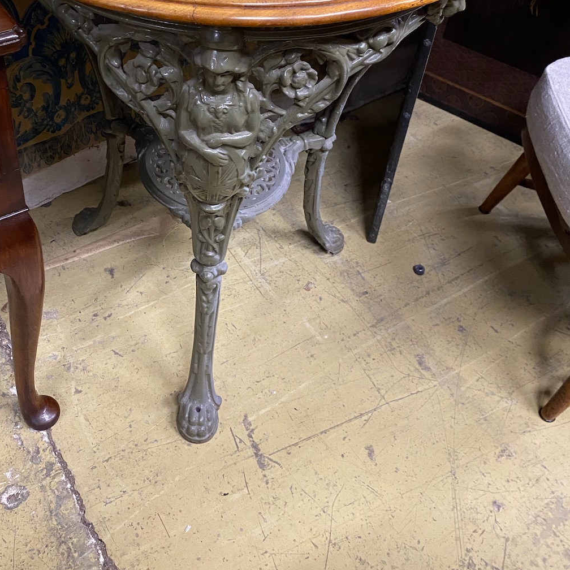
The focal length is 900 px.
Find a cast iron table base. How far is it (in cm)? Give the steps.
Location: (225, 131)
Opposite edges: (180, 431), (259, 29)
Size in the image = sqrt((259 - 180)^2 + (431 - 29)^2) = 410 px
Actual size: about 62.7 cm
Depth = focal length * actual size / size in the image = 900 * 62.7 / 410 = 137.6 cm
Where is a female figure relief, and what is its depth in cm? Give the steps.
Location: (216, 126)
Opposite edges: (213, 202), (222, 50)
Size in the image = sqrt((222 - 213)^2 + (202 - 50)^2) = 152 px
Actual size: about 22.2 cm
Depth = focal length * actual size / size in the image = 900 * 22.2 / 152 = 131.4 cm
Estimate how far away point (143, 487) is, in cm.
162.2
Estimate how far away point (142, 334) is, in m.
1.889
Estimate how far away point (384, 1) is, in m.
1.179
